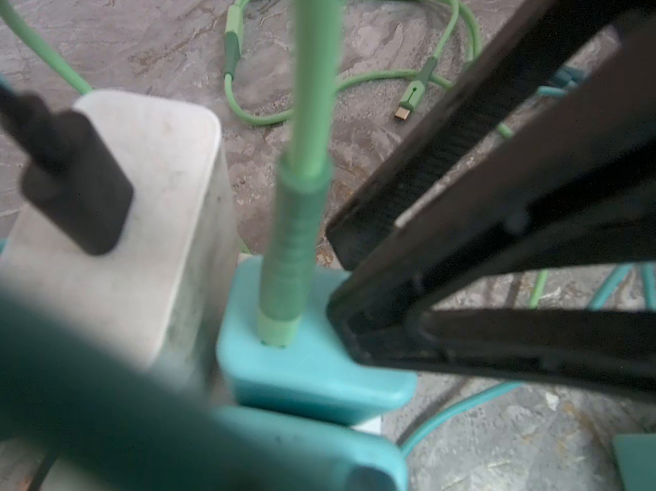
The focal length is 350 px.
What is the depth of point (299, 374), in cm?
6.6
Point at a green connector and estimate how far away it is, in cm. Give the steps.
Pixel: (412, 96)
Edges: (400, 119), (434, 57)
Apparent size = sqrt((434 - 400)^2 + (119 - 57)^2) = 71 px
Real size: about 3.9 cm
Depth = focal length * real size / apparent size = 350 * 3.9 / 71 = 19.2 cm
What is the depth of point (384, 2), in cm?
21.8
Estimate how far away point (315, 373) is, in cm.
6.6
